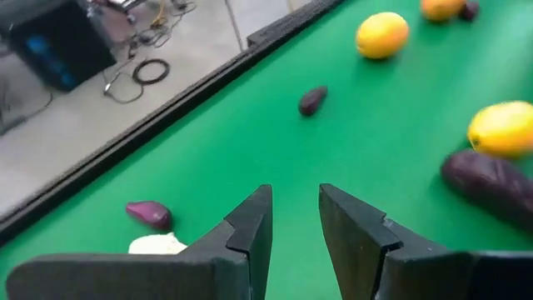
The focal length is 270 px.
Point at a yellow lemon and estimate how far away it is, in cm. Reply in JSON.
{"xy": [381, 34], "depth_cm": 36.8}
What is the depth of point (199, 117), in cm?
37.3
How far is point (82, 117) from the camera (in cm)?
177.5
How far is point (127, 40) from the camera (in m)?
2.33
